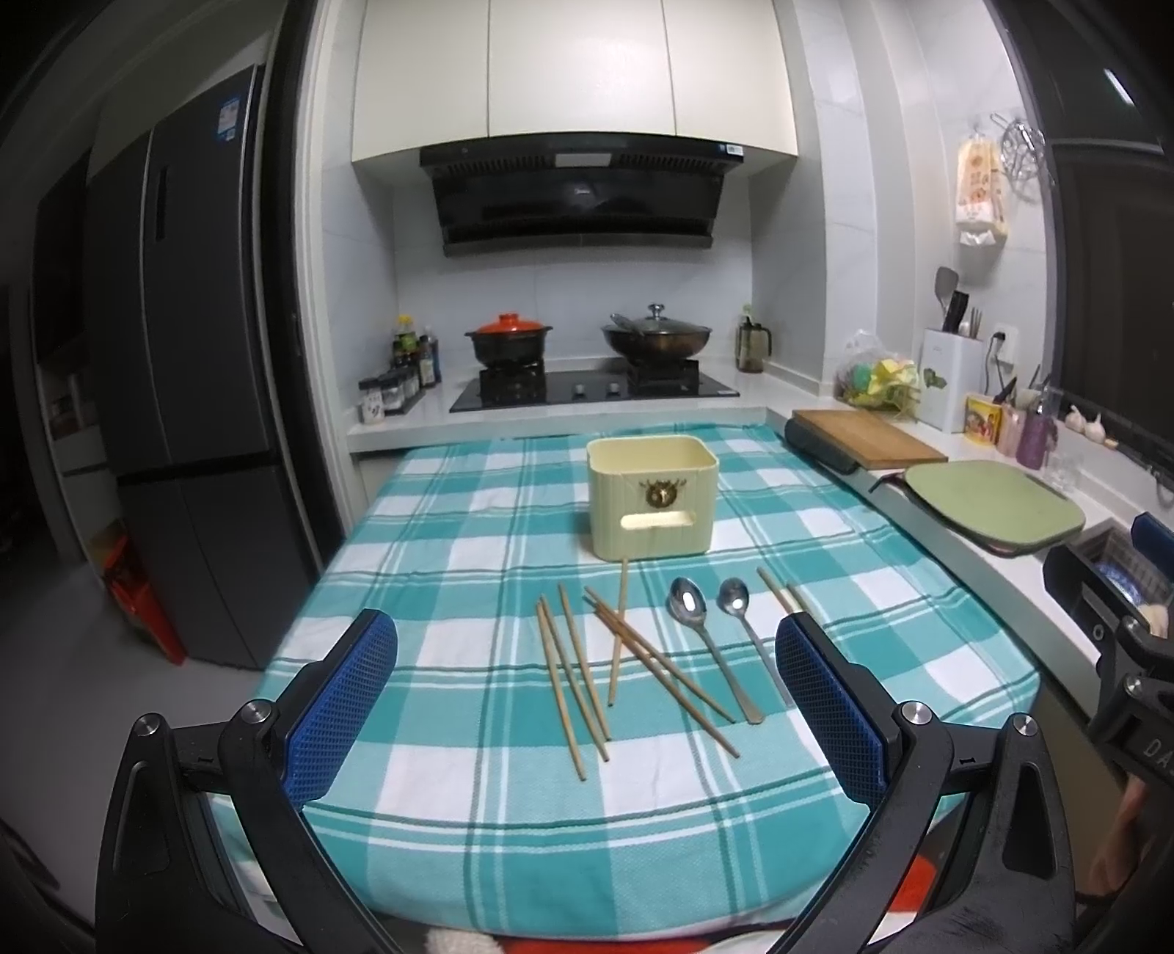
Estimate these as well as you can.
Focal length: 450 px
Prompt: Suppose the planner mirrors the frame horizontally. Which side, right or left, holds the cream utensil box at pixel (x=952, y=359)?
Response: left

Prompt: In a selfie-style mirrored version of this photo, is the cream utensil box at pixel (x=952, y=359) on the left side?
Response: yes

